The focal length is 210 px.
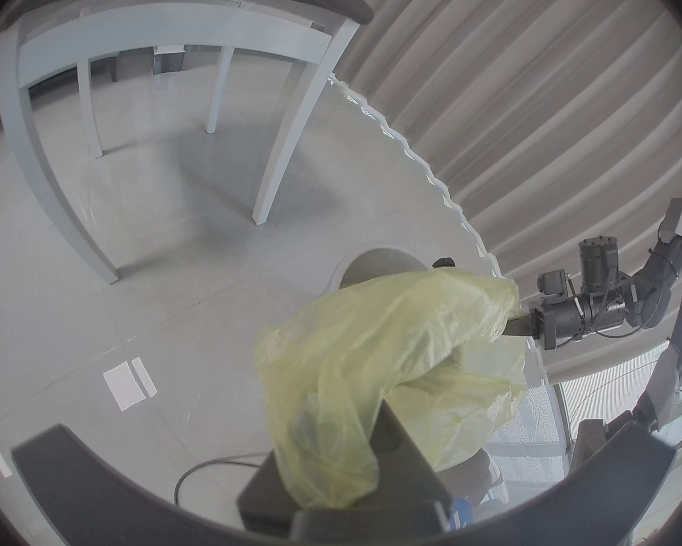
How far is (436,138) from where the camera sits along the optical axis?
1.08 metres

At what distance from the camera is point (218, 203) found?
1.438 feet

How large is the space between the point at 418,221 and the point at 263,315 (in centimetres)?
73.7

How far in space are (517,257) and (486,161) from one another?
1.970 ft

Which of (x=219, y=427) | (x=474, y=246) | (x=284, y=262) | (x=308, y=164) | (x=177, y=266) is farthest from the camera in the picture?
(x=474, y=246)

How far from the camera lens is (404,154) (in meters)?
1.15

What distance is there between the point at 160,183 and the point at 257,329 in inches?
16.54

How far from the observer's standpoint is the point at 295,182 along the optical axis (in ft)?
1.93

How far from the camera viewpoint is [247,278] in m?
0.41

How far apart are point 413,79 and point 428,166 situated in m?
0.60

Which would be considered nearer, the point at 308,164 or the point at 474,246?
the point at 308,164

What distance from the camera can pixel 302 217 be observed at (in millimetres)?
548

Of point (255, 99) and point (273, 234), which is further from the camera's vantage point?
point (255, 99)

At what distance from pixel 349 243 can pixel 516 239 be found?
107.6 cm

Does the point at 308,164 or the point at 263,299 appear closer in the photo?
the point at 263,299

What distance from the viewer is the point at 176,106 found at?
0.47m

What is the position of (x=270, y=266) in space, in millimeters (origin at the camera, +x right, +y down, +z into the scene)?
(-156, -14, 449)

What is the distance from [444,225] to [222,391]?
1.11 meters

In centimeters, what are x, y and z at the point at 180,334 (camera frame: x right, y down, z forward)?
(-28.2, 11.1, 30.5)

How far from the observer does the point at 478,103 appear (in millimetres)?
820

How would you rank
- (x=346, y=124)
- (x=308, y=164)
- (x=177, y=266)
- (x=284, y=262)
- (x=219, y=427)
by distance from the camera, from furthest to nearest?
(x=346, y=124)
(x=308, y=164)
(x=284, y=262)
(x=177, y=266)
(x=219, y=427)

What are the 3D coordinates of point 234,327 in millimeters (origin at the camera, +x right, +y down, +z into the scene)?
(-200, 104, 361)

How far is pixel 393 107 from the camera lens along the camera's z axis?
1143 mm
